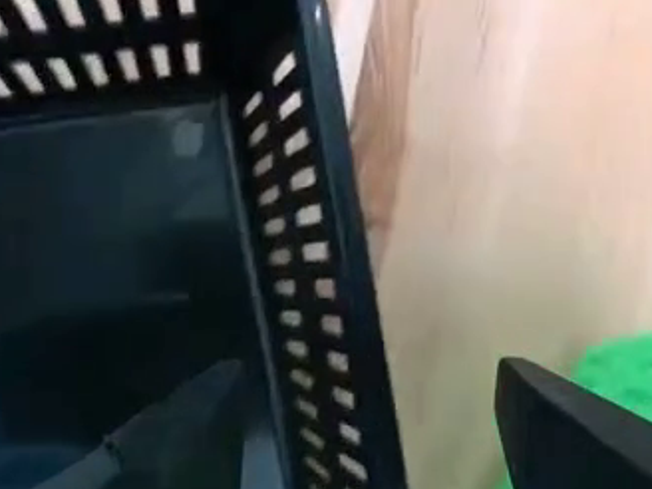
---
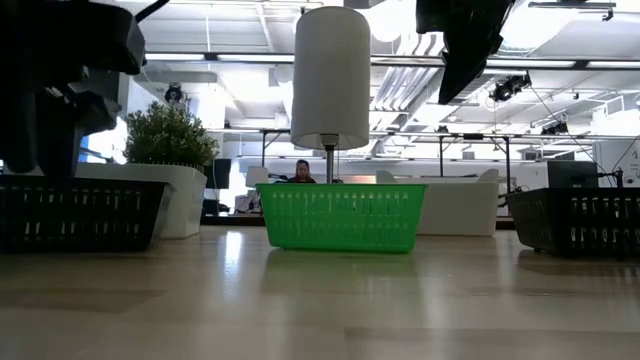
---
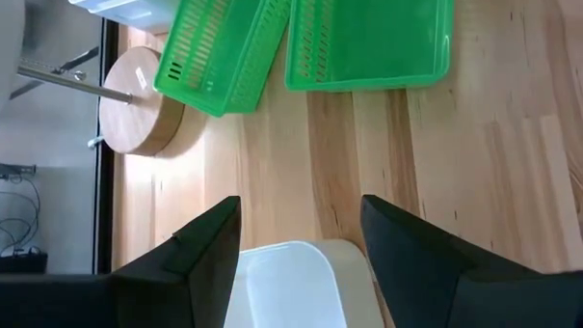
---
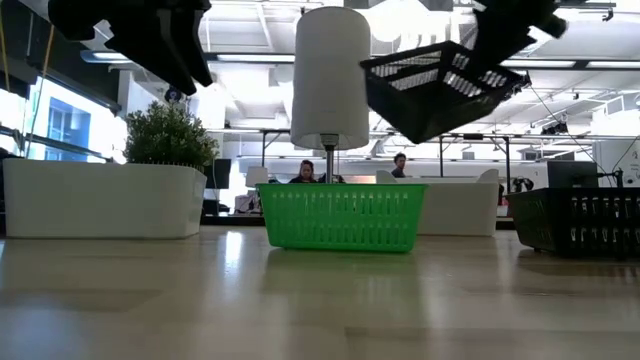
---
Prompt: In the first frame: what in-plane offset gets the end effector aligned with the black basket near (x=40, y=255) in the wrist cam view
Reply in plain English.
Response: 7.7 centimetres to the left and 0.8 centimetres up, roughly.

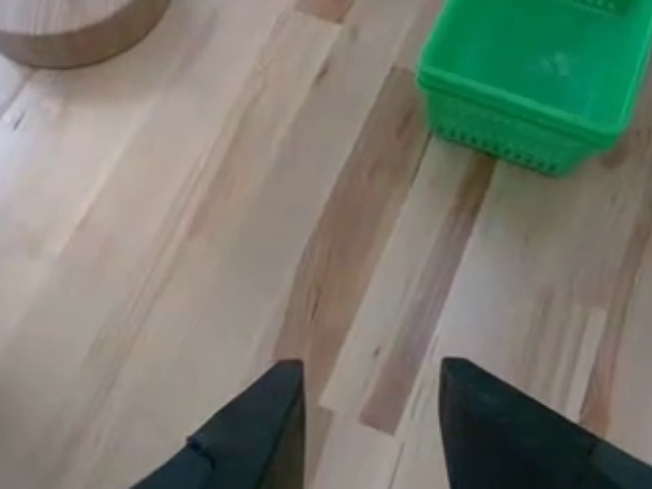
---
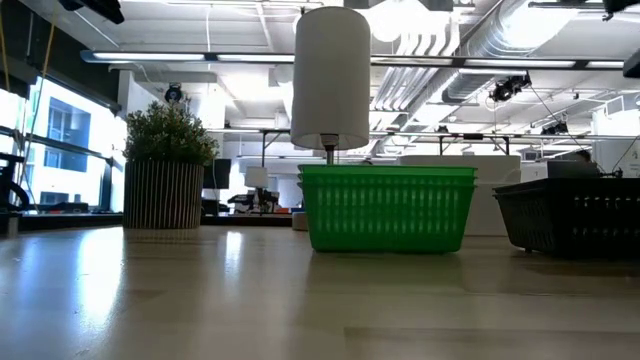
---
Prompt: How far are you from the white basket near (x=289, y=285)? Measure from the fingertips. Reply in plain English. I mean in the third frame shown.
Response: Around 20.6 centimetres, I'd say.

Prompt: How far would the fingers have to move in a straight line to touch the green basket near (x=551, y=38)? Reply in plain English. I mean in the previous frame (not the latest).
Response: The gap is 40.4 centimetres.

